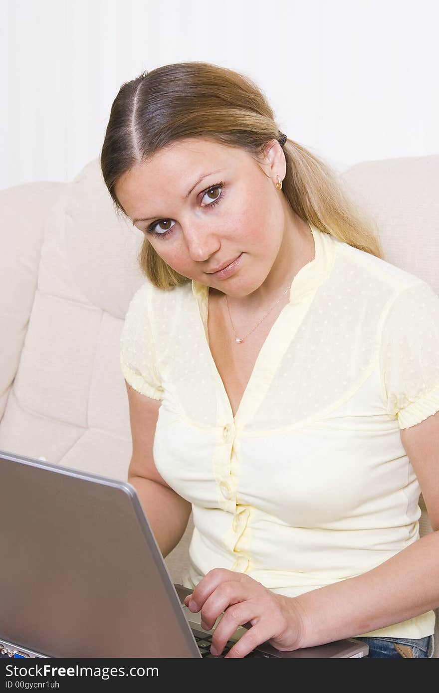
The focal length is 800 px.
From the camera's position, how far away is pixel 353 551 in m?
1.07

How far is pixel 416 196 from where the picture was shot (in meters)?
1.27

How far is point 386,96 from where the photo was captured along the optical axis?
1.60 m

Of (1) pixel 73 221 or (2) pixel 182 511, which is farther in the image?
(1) pixel 73 221

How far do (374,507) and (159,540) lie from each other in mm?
390

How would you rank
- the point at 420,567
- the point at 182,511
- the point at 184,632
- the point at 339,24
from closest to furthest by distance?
the point at 184,632 → the point at 420,567 → the point at 182,511 → the point at 339,24

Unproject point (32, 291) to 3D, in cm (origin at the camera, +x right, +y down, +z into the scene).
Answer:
(-44, -13, 187)

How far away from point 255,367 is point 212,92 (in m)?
0.36

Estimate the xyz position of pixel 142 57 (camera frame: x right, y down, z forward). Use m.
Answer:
(-0.19, -0.70, 1.95)

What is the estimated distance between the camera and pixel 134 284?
1624 millimetres

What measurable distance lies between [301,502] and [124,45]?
1.39m

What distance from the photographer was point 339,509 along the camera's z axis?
103 centimetres

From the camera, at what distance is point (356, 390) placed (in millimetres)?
1021

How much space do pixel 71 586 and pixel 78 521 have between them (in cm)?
10

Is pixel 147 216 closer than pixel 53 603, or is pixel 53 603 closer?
pixel 53 603

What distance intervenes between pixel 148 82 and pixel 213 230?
0.22m

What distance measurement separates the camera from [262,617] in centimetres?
89

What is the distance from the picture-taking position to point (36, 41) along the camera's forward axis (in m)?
2.20

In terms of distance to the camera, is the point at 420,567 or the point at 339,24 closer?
the point at 420,567

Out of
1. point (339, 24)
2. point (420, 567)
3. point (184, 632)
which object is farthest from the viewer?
point (339, 24)

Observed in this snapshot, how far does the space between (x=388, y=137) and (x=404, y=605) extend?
1.00 m

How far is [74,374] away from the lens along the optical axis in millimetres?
1764

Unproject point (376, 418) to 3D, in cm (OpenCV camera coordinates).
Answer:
(20, 9, 102)
